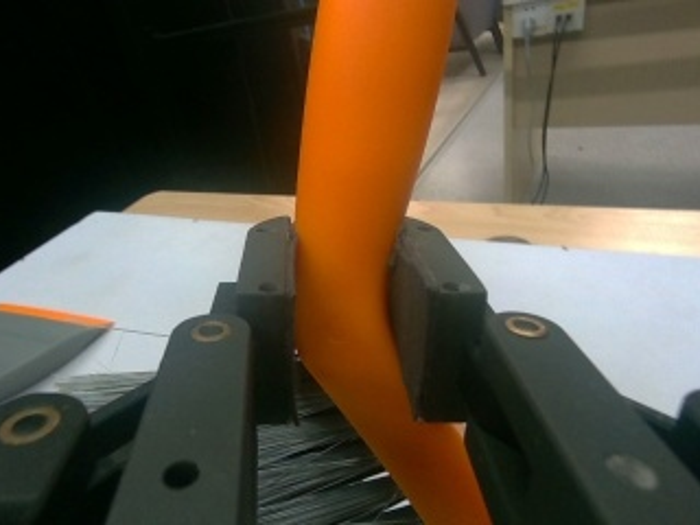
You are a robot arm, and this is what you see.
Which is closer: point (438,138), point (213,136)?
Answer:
point (213,136)
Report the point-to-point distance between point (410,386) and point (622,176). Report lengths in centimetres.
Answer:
159 centimeters
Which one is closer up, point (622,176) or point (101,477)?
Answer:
point (101,477)
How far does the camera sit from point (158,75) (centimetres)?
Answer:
129 centimeters
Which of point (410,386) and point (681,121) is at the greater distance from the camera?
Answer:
point (681,121)
